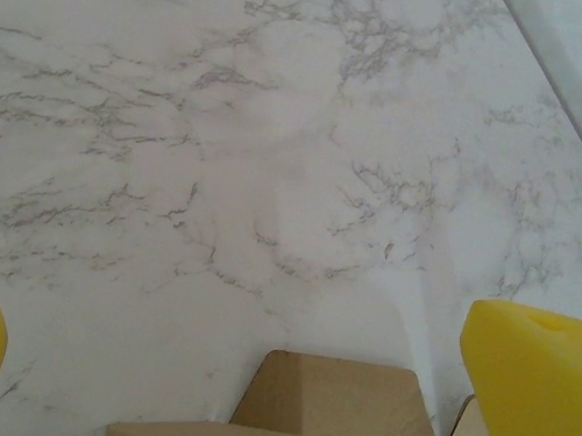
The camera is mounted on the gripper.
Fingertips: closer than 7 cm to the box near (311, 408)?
Nope
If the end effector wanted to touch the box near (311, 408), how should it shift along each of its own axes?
Right 4.1 cm, down 14.5 cm, forward 7.8 cm
